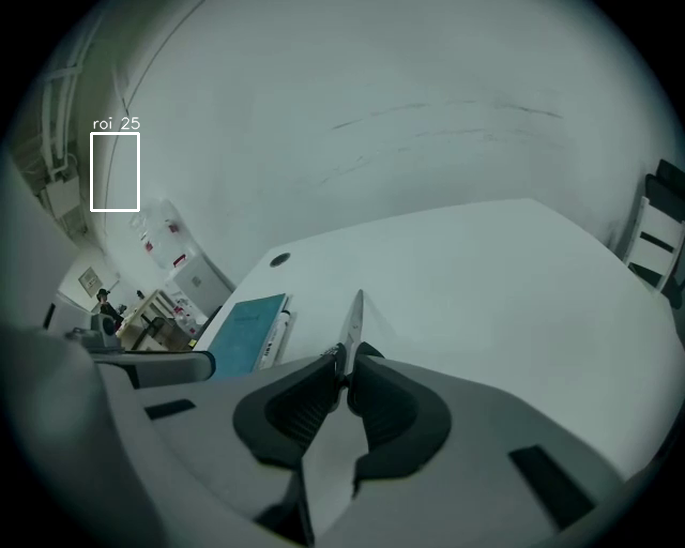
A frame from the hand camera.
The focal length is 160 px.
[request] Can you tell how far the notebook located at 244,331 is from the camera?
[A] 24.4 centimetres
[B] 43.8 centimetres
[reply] A
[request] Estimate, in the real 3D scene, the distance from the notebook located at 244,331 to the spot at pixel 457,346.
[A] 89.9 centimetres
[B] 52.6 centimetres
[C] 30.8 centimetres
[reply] C
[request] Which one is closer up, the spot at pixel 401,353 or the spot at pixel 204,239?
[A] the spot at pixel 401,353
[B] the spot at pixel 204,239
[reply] A
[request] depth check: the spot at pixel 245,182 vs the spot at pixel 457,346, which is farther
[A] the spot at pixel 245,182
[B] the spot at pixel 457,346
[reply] A
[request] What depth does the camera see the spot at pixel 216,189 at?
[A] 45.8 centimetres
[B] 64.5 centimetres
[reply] B
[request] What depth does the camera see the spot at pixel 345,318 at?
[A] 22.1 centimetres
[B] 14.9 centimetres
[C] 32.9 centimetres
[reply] A
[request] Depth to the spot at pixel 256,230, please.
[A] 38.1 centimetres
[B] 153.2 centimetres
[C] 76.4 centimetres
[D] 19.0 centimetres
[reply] C
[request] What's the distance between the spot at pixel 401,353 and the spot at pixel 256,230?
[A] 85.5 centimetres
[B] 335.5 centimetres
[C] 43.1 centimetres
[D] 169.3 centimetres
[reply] A
